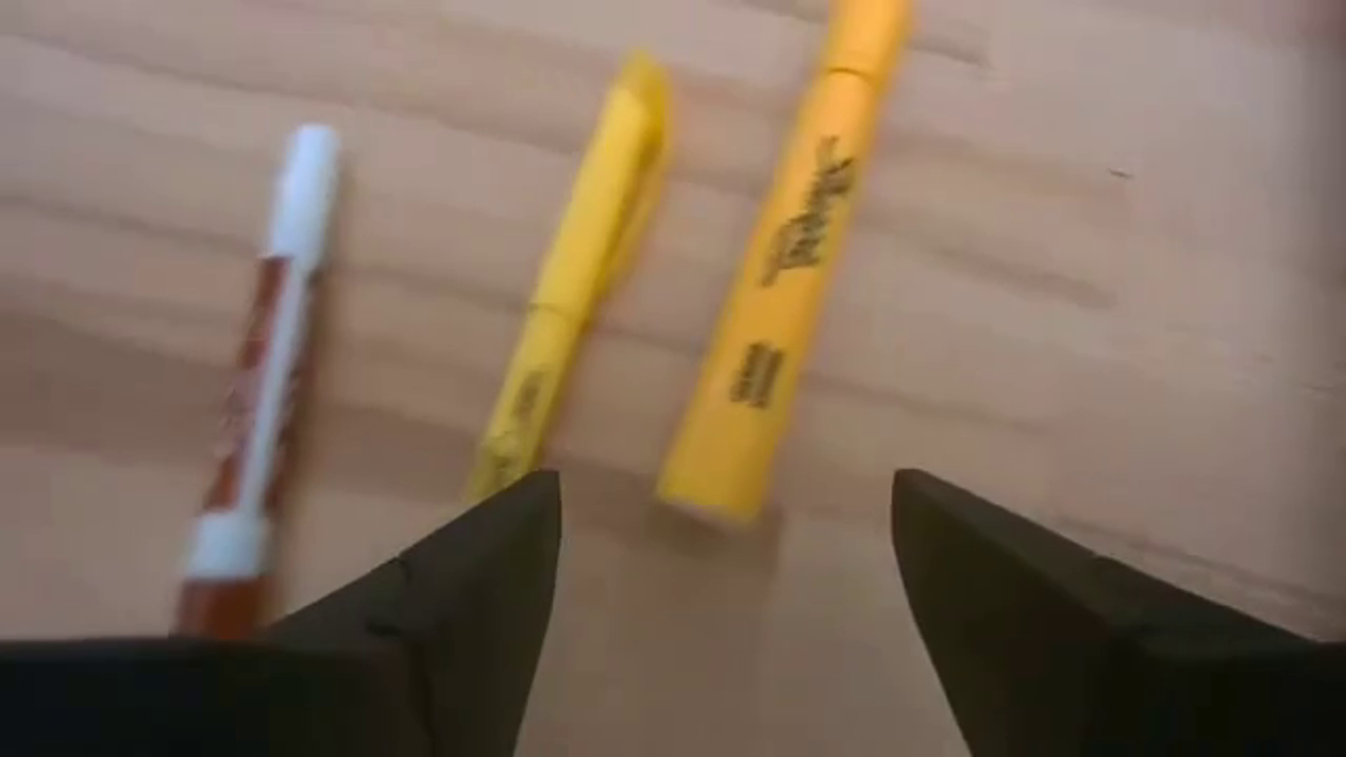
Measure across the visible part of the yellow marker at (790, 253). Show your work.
Actual size: about 1.6 cm
Edge pixels: (751, 241), (831, 267)
Apparent size = sqrt((831 - 751)^2 + (267 - 241)^2) = 84 px
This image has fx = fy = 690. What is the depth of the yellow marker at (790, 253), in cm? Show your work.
Distance = focal length * actual size / apparent size = 690 * 1.6 / 84 = 13.1 cm
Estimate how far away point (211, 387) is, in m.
0.137
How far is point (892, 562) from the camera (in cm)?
13.1
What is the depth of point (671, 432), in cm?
13.7
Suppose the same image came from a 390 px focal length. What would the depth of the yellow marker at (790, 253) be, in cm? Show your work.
Distance = focal length * actual size / apparent size = 390 * 1.6 / 84 = 7.4 cm
